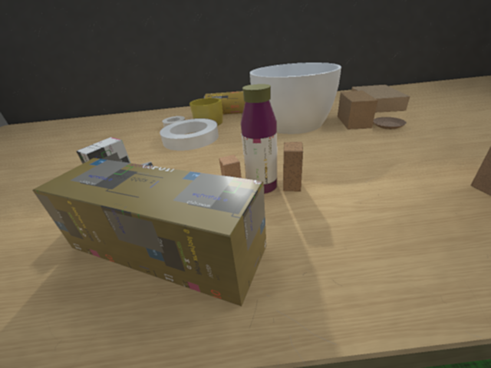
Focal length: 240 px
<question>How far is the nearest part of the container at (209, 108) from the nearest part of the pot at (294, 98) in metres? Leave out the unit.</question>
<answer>0.079</answer>
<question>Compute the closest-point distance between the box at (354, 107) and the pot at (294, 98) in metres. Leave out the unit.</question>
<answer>0.020</answer>
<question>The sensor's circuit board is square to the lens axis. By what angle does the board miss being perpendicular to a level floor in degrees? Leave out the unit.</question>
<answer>33</answer>
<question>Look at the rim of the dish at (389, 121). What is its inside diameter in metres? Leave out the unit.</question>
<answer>0.055</answer>
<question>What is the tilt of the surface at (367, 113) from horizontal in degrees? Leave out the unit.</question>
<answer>90</answer>
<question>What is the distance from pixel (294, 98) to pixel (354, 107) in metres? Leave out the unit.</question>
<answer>0.121</answer>
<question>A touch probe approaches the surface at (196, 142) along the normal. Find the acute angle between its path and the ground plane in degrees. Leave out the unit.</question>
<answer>0</answer>
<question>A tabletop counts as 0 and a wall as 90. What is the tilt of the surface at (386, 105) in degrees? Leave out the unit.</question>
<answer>90</answer>
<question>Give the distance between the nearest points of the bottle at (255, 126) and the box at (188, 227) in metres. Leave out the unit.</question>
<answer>0.081</answer>
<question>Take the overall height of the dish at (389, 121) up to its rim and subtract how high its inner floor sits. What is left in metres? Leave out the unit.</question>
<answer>0.007</answer>
